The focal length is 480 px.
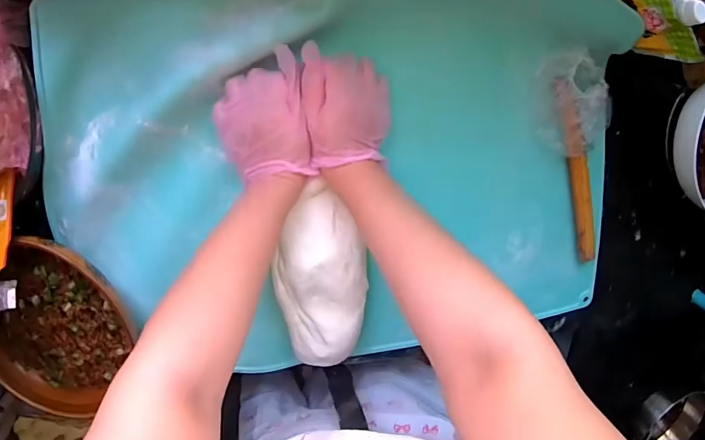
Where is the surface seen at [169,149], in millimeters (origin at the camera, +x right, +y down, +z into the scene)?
(-194, -73, 478)

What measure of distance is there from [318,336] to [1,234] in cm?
36.5

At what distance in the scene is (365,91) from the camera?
1.476 ft

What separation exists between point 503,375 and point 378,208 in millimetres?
175

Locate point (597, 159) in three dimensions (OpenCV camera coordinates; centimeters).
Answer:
(32.0, -7.3, 56.0)

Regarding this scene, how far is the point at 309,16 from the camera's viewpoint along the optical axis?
412 millimetres

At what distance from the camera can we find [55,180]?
1.522 feet

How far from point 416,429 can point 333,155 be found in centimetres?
35.6

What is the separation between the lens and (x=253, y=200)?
16.28 inches

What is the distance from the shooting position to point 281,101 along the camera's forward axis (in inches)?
17.00

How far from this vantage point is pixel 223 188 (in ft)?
1.651

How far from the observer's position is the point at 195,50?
1.363 feet

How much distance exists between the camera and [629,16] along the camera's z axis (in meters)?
0.399

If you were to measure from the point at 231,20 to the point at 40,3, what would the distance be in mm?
217

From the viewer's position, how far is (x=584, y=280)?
622 mm

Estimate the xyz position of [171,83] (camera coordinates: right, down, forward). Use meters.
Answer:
(-0.174, -0.130, 0.422)
